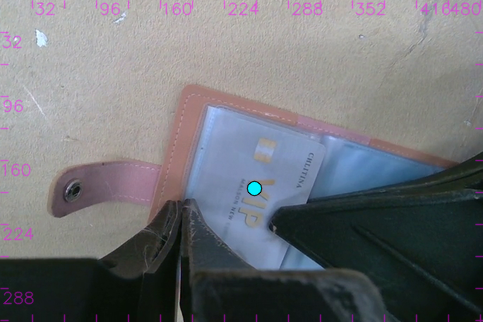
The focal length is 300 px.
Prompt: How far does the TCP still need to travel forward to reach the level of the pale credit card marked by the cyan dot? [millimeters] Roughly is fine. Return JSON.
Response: {"estimate_mm": 7}

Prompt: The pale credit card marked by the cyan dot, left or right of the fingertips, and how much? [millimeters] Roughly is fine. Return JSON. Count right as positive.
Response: {"right_mm": 35}

